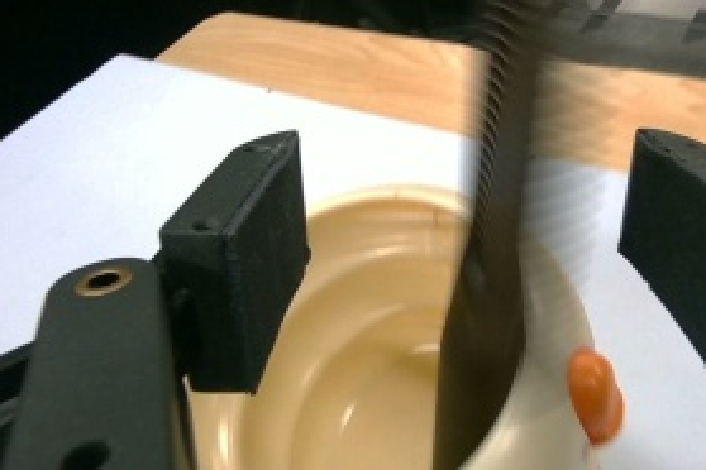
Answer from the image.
Prompt: What's the span of the small orange knob @ x=593, y=395 along its longest direction? [inches]
Response: Around 0.8 in

Prompt: camera to the holder @ x=373, y=382 distance pls
[inches]
Response: Around 7.9 in

